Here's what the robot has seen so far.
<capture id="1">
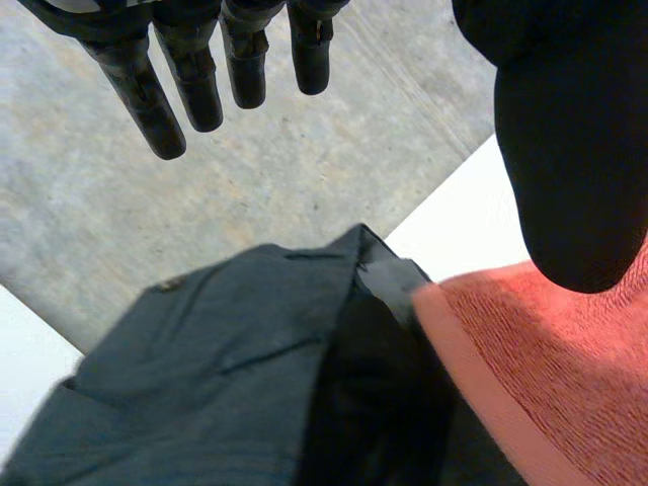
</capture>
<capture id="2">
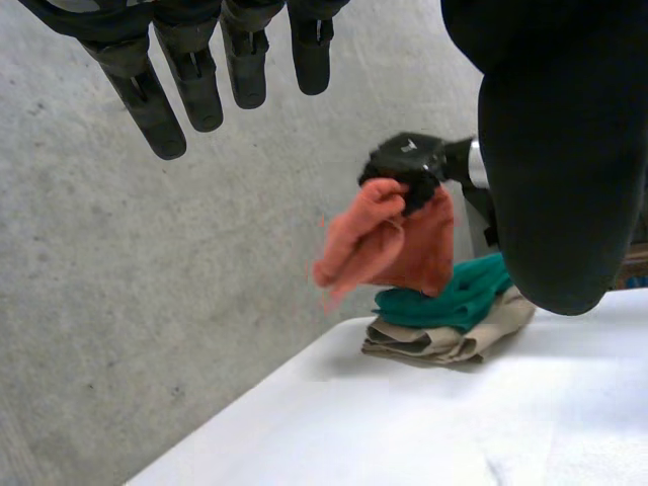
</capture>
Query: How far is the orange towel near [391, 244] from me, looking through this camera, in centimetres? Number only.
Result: 51.0
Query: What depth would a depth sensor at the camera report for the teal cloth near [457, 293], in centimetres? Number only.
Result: 57.5
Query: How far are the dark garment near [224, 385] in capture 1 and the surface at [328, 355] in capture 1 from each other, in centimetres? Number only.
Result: 4.6
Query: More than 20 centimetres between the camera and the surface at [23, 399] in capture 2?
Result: Yes
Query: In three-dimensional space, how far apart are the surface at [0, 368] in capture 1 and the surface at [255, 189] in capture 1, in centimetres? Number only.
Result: 34.2
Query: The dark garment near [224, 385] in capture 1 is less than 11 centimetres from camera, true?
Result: No
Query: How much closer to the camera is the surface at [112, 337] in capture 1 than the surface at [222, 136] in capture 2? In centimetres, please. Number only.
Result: 60.7
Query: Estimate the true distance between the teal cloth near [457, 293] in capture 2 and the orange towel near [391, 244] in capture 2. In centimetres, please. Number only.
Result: 14.3
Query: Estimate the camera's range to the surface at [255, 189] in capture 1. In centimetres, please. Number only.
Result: 53.3
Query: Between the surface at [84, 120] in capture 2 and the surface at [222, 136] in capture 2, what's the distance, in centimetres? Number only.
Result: 26.4
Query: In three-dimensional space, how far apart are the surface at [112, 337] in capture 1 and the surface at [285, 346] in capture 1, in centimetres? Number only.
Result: 12.4
